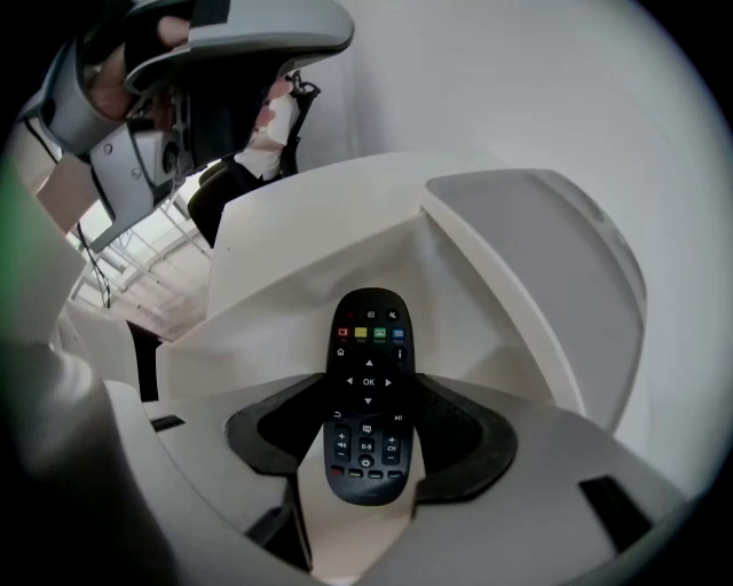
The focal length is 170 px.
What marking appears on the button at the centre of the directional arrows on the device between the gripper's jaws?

The button is marked with the letters "OK".

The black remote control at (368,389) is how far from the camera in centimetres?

Roughly 9.5 cm.

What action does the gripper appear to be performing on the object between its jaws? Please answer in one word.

Grasping

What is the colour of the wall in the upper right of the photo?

The wall is a pale greyish white.

